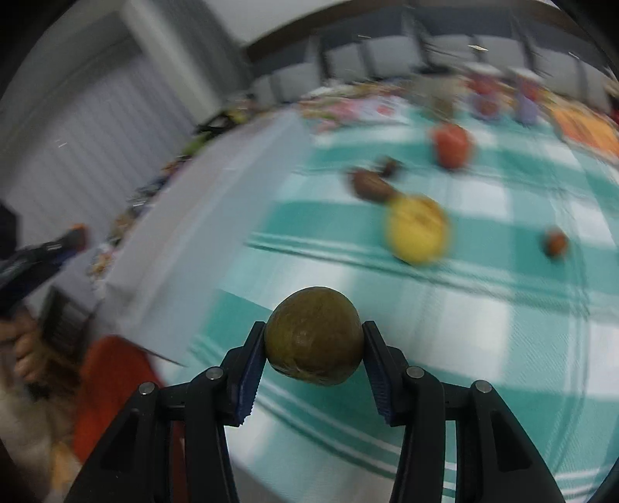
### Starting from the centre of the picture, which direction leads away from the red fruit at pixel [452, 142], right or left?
Left

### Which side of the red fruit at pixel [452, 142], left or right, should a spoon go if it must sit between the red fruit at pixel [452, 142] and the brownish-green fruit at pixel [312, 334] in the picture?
Left

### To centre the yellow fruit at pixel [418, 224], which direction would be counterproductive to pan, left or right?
Left

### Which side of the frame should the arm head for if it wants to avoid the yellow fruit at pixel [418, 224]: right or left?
Left

